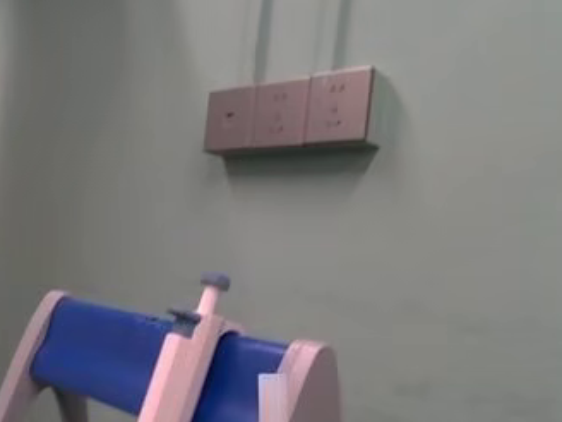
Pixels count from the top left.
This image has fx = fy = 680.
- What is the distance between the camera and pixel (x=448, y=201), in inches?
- 29.8 in
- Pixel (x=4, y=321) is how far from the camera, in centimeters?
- 127.4 cm
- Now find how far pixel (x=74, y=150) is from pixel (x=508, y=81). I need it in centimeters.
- 76.9 cm
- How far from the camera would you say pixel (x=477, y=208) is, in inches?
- 29.0 in
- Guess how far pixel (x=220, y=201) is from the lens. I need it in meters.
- 0.968 m
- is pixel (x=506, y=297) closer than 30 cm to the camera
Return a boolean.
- false
